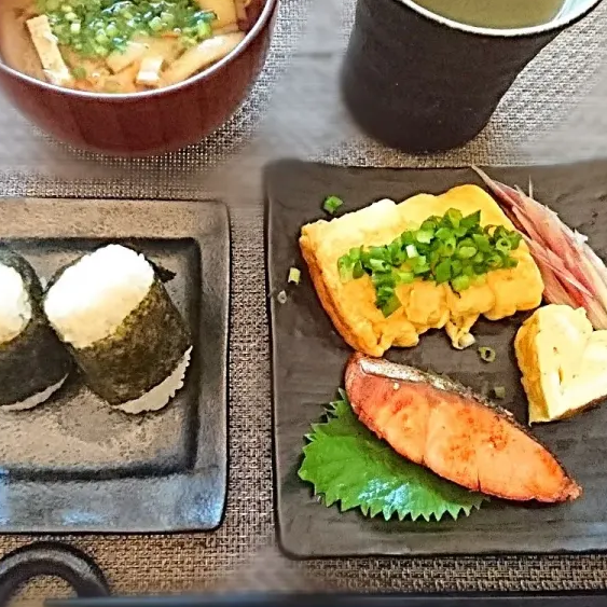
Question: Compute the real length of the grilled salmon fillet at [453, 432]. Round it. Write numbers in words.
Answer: Ten centimetres.

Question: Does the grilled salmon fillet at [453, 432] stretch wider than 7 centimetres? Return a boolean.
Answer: False

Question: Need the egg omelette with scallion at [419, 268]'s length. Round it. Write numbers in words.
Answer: Nine centimetres.

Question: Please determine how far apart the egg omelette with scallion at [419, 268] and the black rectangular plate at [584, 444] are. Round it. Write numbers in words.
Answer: Nine centimetres.

